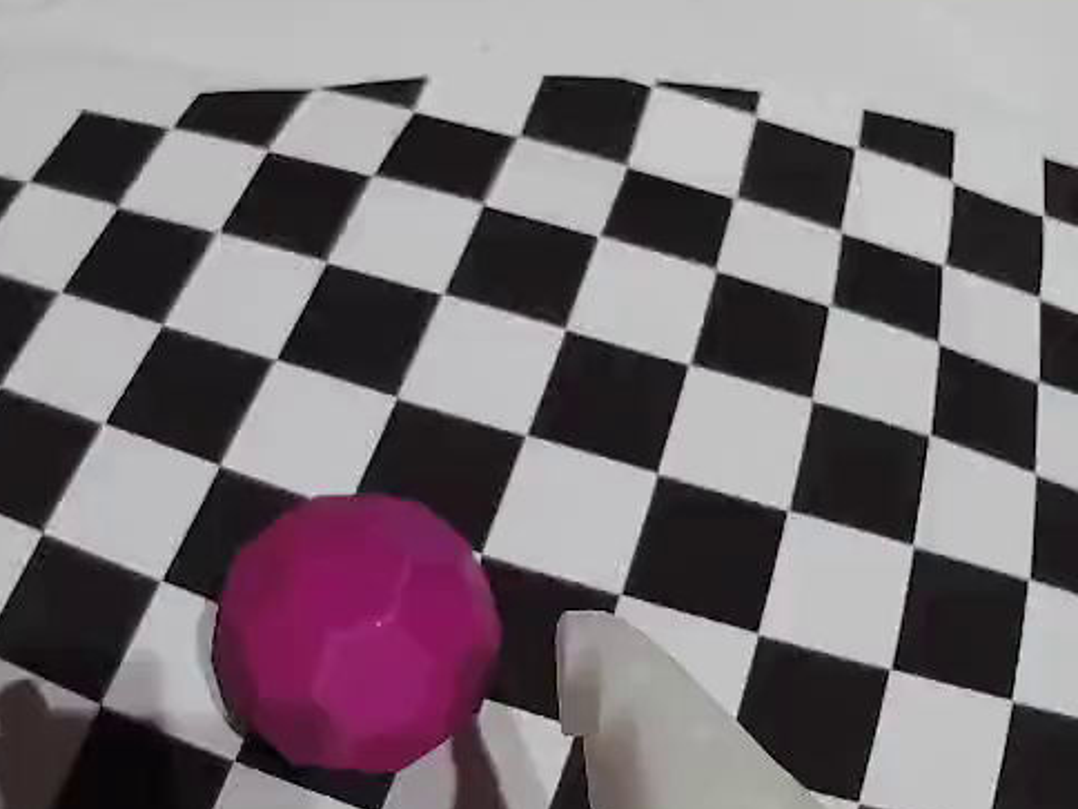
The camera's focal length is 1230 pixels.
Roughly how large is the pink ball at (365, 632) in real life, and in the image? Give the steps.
Actual size ≈ 3.3 cm
Edges: (218, 620), (498, 643)
Apparent size = √((498 - 218)² + (643 - 620)²) = 281 px
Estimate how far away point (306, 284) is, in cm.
19.4
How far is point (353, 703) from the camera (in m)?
0.130
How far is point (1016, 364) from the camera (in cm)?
18.6
